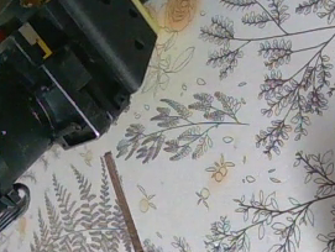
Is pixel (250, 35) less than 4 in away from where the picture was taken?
no
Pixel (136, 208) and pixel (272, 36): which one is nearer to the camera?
pixel (272, 36)
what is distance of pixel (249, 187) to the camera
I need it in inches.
about 8.8 in
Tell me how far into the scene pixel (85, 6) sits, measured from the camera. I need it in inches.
about 9.1 in
